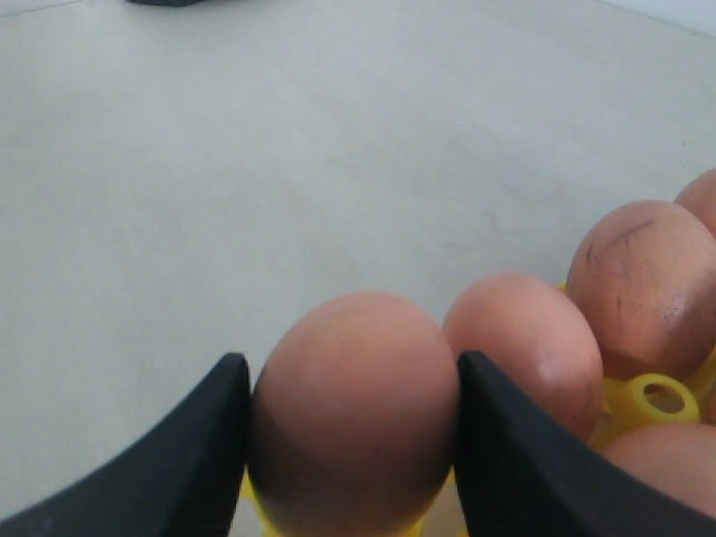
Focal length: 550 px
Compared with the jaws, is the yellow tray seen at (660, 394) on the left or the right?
To line up with the yellow tray seen at (660, 394), the gripper must shift right.

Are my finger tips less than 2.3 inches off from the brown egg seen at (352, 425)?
Yes

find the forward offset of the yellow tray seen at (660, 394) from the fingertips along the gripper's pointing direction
In the gripper's forward direction, the gap from the tips to the yellow tray seen at (660, 394) measures 0.7 inches.

